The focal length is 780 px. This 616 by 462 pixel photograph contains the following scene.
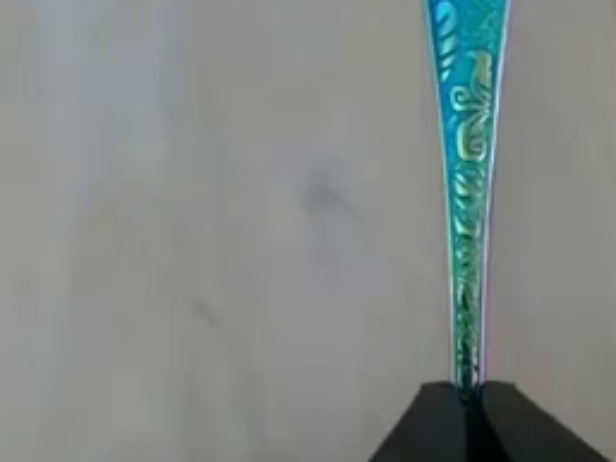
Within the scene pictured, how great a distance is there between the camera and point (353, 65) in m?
0.159

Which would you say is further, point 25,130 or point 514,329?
point 25,130

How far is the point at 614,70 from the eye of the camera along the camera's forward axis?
15.0 centimetres

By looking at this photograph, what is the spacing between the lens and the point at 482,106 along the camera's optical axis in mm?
117

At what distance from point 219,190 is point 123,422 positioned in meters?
0.048

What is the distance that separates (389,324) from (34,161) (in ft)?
0.264

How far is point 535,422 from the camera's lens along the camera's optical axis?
0.087 meters

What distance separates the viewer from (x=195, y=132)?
0.162 m

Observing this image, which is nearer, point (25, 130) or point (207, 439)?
point (207, 439)

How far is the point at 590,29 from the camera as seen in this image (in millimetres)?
153

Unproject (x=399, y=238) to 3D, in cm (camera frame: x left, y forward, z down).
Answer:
(-1.8, 14.9, 0.1)

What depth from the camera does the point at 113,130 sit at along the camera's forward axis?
0.541 ft

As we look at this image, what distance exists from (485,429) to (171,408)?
7.8 centimetres

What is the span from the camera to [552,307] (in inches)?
5.55

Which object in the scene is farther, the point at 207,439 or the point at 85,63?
the point at 85,63

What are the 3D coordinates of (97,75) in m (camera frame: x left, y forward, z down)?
(0.043, 0.169, -0.032)

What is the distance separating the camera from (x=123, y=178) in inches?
6.37

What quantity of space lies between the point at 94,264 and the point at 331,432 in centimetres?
5.8

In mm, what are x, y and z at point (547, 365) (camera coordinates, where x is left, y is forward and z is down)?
(-44, 139, 25)

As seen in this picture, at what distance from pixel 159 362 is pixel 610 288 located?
0.284 ft
